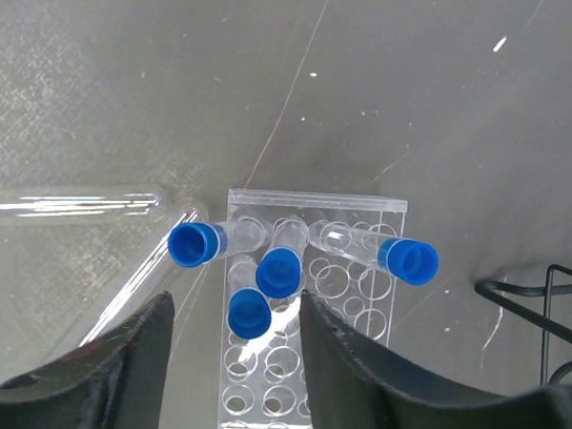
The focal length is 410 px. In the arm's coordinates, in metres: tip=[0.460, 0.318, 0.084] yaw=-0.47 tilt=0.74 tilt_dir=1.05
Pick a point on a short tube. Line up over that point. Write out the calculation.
Short tube: pixel (248, 319)
Spot straight below the gripper: (236, 302)
Gap right in the image ≈ 0.003 m
Gap up in the image ≈ 0.004 m
Image right, in the arm's axes = (cos(yaw), sin(yaw)) = (cos(-0.47), sin(-0.47)) = (0.892, -0.453)
Image up, in the arm's axes = (-sin(yaw), cos(yaw)) = (0.453, 0.892)
Move = gap right × image right + gap up × image up = 0.003 × (0.892, -0.453) + 0.004 × (0.453, 0.892) = (0.004, 0.002) m
Goal = tip + move = (0.460, 0.318) + (0.004, 0.002) = (0.464, 0.320) m
Distance to move = √(0.004² + 0.002²) = 0.004 m
Lined up before moving (within 0.02 m)? 0.004 < 0.02, so yes
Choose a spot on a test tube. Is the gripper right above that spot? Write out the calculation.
Test tube: pixel (279, 271)
Spot straight below the gripper: (236, 302)
Gap right in the image ≈ 0.012 m
Gap up in the image ≈ 0.017 m
Image right, in the arm's axes = (cos(yaw), sin(yaw)) = (cos(-0.47), sin(-0.47)) = (0.892, -0.453)
Image up, in the arm's axes = (-sin(yaw), cos(yaw)) = (0.453, 0.892)
Move = gap right × image right + gap up × image up = 0.012 × (0.892, -0.453) + 0.017 × (0.453, 0.892) = (0.018, 0.010) m
Goal = tip + move = (0.460, 0.318) + (0.018, 0.010) = (0.478, 0.328) m
Distance to move = √(0.018² + 0.010²) = 0.021 m
Lined up (within 0.02 m)? 0.021 ≥ 0.02, so no
